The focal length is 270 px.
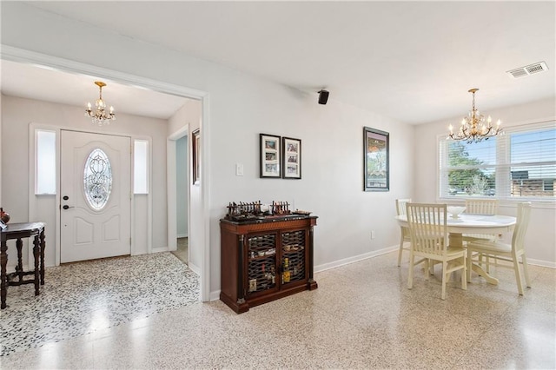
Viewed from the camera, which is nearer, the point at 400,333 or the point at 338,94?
the point at 400,333

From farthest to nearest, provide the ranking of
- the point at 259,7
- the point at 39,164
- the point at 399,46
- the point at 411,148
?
the point at 411,148 > the point at 39,164 > the point at 399,46 > the point at 259,7

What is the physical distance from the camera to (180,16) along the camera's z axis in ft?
6.71

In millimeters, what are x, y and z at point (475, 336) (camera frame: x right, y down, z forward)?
(1509, 1157, 2059)

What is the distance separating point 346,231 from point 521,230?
1.99 m

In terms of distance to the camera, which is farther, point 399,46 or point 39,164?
point 39,164

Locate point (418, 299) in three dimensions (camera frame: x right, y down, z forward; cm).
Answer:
(143, 117, 275)

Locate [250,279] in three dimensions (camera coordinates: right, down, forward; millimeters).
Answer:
(-266, 918, 2625)

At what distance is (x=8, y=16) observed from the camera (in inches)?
73.6

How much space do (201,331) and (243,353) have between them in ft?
1.52

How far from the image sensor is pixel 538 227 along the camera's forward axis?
3.96 m

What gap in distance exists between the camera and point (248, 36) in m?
2.31

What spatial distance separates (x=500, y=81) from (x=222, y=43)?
3.23m

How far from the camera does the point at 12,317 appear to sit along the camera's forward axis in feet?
7.75

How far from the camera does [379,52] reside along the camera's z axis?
256cm

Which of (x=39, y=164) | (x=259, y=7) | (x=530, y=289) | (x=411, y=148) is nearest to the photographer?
(x=259, y=7)

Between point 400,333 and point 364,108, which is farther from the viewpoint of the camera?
point 364,108

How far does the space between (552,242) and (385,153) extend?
103 inches

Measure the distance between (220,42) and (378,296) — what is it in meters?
2.93

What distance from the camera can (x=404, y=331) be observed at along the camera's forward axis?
2145 mm

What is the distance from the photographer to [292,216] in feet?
9.46

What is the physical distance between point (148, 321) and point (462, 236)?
368cm

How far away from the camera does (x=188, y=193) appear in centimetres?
396
